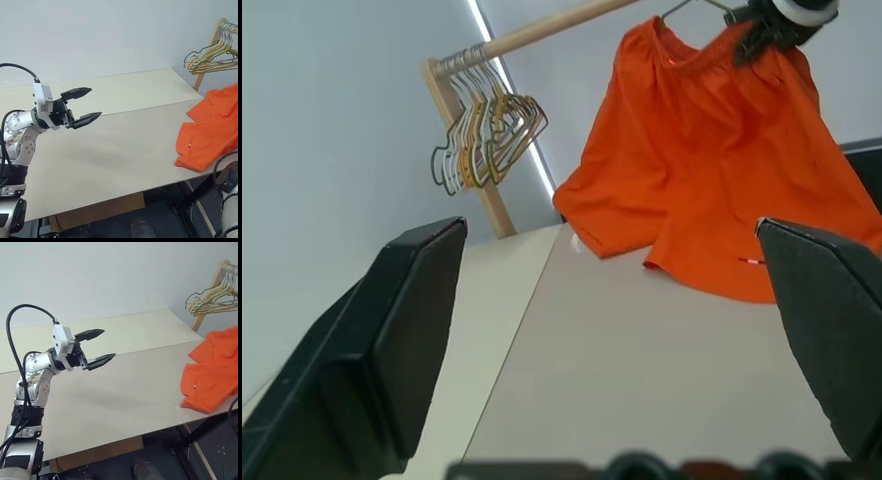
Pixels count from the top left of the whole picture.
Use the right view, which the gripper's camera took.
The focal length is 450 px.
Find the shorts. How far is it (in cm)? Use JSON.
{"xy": [705, 164], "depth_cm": 62.0}
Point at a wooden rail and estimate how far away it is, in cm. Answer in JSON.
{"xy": [582, 11], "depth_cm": 68.0}
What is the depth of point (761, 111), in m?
0.528
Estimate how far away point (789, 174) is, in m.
0.503
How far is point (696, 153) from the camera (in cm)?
62.8
